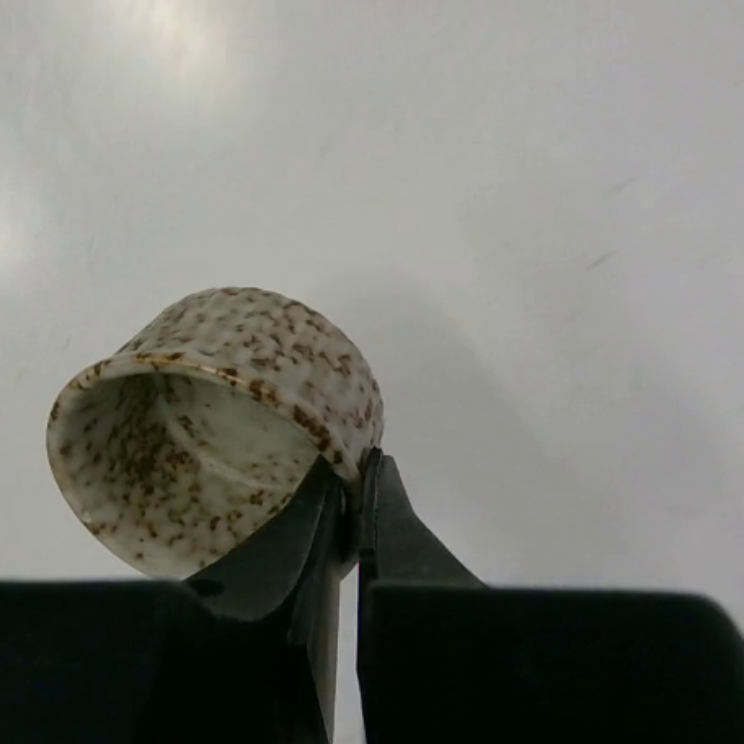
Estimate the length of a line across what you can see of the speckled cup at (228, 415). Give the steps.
Actual size ≈ 7.3 cm
Edge pixels: (66, 497), (358, 351)
Apparent size = √((358 − 66)² + (497 − 351)²) = 326 px
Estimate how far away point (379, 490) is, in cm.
11.7
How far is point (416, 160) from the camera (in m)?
0.269
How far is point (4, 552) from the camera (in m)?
0.278
